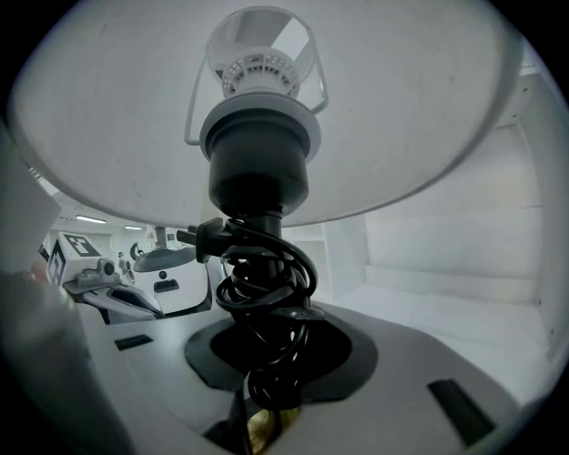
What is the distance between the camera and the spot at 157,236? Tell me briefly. In camera coordinates, the spot at 157,236 has a depth of 86.2 cm.
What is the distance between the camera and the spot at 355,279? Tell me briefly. In camera coordinates, the spot at 355,279 has a depth of 54.2 cm.
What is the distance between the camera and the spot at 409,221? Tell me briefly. In camera coordinates, the spot at 409,221 has a depth of 40.7 cm.
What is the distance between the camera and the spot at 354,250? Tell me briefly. In camera coordinates, the spot at 354,250 has a depth of 55.2 cm.
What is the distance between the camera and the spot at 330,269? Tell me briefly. In camera coordinates, the spot at 330,269 has a depth of 48.5 cm.
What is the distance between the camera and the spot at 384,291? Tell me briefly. In camera coordinates, the spot at 384,291 has a depth of 44.6 cm.
